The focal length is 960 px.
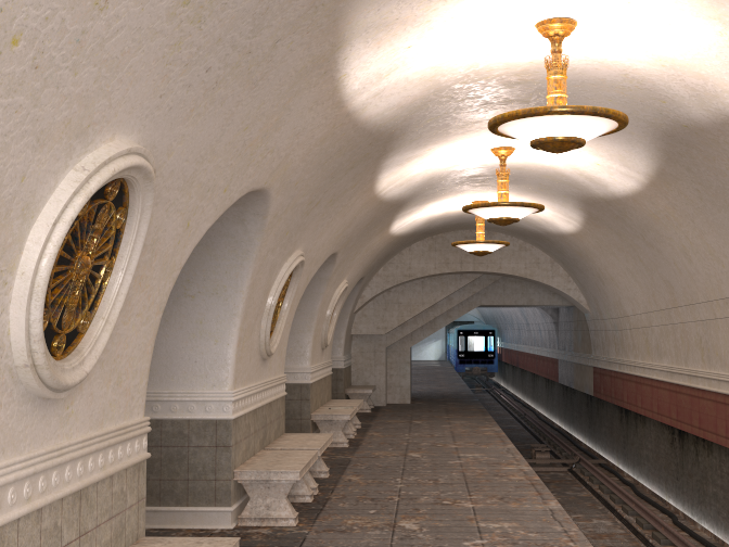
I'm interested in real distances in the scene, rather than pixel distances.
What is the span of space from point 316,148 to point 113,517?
3493 millimetres

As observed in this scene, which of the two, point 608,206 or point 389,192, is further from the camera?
point 608,206

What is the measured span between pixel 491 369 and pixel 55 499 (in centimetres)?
4441

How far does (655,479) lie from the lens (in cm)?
1632

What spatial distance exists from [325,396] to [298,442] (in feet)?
19.8

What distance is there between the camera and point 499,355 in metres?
49.3

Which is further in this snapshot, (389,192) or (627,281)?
(627,281)

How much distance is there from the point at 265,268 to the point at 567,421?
62.2 feet

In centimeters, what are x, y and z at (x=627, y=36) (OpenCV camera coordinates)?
(197, -177, 711)

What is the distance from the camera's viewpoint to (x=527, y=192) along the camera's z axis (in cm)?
1509

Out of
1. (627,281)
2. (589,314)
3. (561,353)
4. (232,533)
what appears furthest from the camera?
(561,353)

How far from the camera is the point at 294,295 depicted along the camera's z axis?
459 inches

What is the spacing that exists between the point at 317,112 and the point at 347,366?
49.2 ft

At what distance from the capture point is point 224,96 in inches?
205

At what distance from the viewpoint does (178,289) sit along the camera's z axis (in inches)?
343

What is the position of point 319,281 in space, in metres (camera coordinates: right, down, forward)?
(-0.67, 0.12, 14.37)

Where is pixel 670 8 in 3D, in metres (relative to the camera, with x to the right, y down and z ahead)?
(2.07, -1.79, 6.41)

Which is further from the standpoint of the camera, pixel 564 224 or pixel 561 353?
pixel 561 353

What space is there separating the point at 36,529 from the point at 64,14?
2.35 m

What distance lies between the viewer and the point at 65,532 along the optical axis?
4740mm

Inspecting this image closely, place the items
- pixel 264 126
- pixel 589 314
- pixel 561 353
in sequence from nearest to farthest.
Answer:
pixel 264 126, pixel 589 314, pixel 561 353

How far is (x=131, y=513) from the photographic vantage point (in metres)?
5.80

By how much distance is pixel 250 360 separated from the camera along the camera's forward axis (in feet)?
31.5
